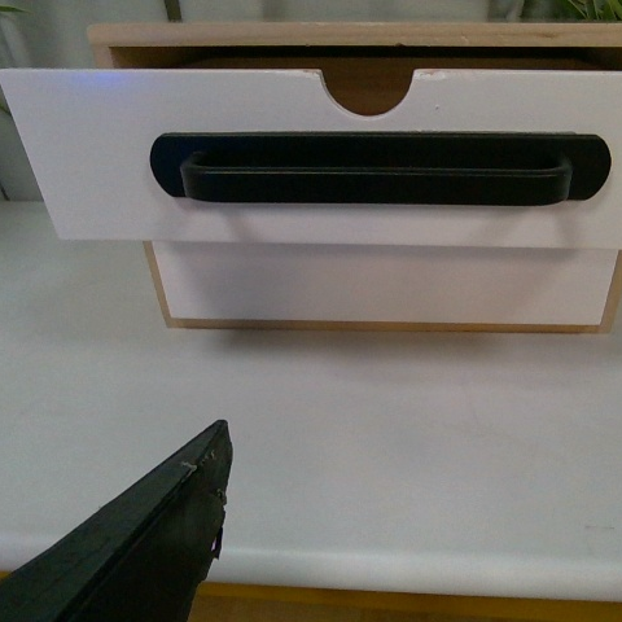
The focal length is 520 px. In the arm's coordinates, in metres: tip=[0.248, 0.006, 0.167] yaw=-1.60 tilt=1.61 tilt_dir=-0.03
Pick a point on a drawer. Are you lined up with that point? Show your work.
Drawer: at (91, 126)
Where the gripper would land if lowered vertically: below the image
Error right in the image ≈ -0.142 m
Error up in the image ≈ 0.166 m
Image right, in the arm's axes = (cos(yaw), sin(yaw)) = (cos(-1.60), sin(-1.60)) = (-0.029, -1.000)
Image up, in the arm's axes = (-sin(yaw), cos(yaw)) = (1.000, -0.029)
Move = error right * image right + error up * image up = -0.142 * (-0.029, -1.000) + 0.166 * (1.000, -0.029) = (0.170, 0.137) m
New position = tip + move = (0.248, 0.006) + (0.170, 0.137) = (0.418, 0.143) m
Distance to move = sqrt(0.170^2 + 0.137^2) = 0.218 m
Lined up (within 0.02 m)? 0.218 >= 0.02, so no
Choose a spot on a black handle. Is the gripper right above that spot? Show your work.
Black handle: at (237, 169)
Where the gripper would land if lowered vertically: below the image
Error right in the image ≈ -0.069 m
Error up in the image ≈ 0.135 m
Image right, in the arm's axes = (cos(yaw), sin(yaw)) = (cos(-1.60), sin(-1.60)) = (-0.029, -1.000)
Image up, in the arm's axes = (-sin(yaw), cos(yaw)) = (1.000, -0.029)
Move = error right * image right + error up * image up = -0.069 * (-0.029, -1.000) + 0.135 * (1.000, -0.029) = (0.137, 0.065) m
New position = tip + move = (0.248, 0.006) + (0.137, 0.065) = (0.385, 0.071) m
Distance to move = sqrt(0.137^2 + 0.065^2) = 0.152 m
Lined up (within 0.02 m)? 0.152 >= 0.02, so no
